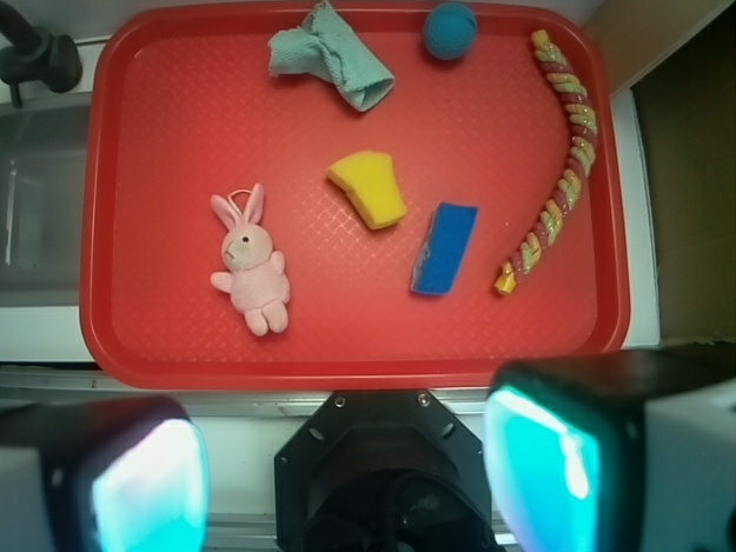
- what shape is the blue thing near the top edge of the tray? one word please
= round
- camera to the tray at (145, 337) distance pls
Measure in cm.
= 27.4
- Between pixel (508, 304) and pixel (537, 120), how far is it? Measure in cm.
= 15.1
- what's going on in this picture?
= a few small things, including a pink bunny toy, a ball, a cloth, two foam-like blocks and a twisted rope-like item, are lying on a red tray beneath a robot gripper.
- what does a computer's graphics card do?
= it handles drawing images and video so they can be shown on a screen.
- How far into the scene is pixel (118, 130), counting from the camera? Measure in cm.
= 28.6
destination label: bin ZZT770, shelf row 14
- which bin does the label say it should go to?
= bin ZZT770
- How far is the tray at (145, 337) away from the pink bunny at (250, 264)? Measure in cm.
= 10.3
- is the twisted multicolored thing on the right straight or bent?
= it's bent into a gentle curve.
